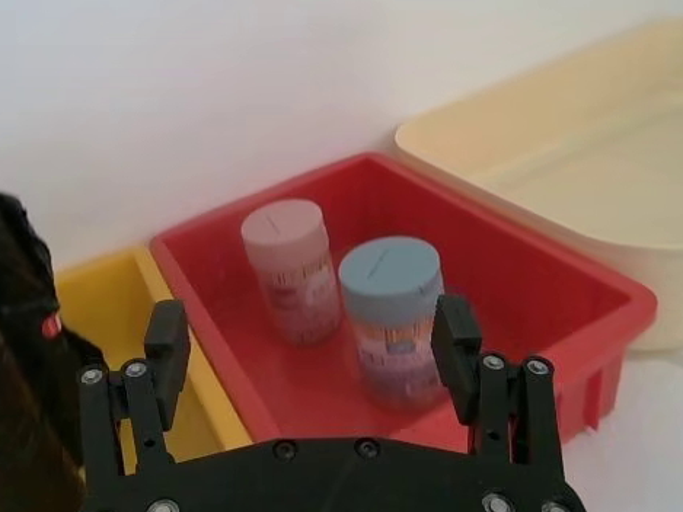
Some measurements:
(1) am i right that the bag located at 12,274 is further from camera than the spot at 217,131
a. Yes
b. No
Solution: b
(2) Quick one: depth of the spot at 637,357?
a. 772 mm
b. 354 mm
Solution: b
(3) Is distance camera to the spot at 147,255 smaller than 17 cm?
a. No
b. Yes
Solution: a
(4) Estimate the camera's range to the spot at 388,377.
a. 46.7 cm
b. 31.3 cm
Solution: b
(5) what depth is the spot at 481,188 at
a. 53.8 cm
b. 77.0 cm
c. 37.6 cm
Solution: c
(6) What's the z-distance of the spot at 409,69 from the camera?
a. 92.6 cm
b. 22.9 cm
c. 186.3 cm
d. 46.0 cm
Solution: d
